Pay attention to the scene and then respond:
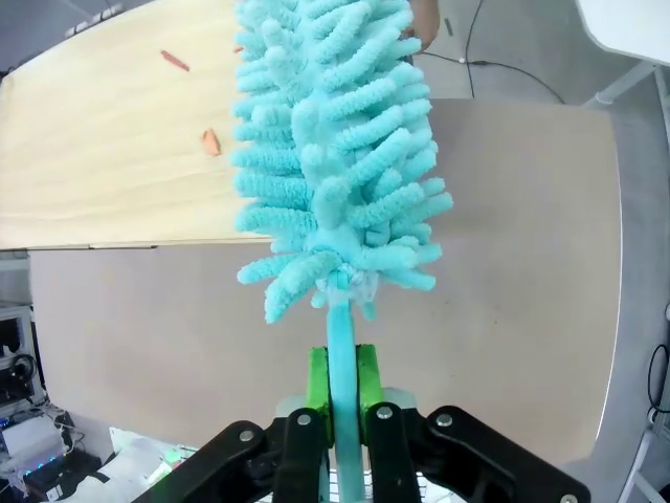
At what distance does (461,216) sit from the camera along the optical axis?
0.512m

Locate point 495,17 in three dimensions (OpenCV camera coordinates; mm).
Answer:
(657, -968, 1181)

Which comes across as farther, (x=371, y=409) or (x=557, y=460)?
(x=557, y=460)

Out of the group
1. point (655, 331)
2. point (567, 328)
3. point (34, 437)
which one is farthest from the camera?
point (34, 437)

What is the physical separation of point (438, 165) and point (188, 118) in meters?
0.341

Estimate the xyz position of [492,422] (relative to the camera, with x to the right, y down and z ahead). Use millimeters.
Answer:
(250, 244, 514)

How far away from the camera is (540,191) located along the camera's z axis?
470 mm

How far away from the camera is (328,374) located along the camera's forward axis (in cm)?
12.4

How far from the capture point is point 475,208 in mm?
504

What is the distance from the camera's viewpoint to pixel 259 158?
123 mm

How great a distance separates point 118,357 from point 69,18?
7.276 feet

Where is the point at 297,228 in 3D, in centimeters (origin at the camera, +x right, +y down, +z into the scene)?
(-1.0, -1.1, 12.2)

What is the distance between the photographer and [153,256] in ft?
1.985

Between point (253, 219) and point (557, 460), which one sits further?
point (557, 460)

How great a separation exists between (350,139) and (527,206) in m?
0.455

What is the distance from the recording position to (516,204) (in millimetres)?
484

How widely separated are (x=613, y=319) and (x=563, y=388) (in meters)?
0.128

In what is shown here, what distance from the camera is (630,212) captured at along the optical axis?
3.781 ft

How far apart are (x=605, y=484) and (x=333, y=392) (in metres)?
1.948

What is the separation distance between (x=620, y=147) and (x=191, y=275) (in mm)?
1549

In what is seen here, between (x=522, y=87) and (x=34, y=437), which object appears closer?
(x=522, y=87)

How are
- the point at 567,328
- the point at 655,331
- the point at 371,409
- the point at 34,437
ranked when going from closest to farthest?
the point at 371,409, the point at 567,328, the point at 655,331, the point at 34,437

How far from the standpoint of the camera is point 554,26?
3.625 ft
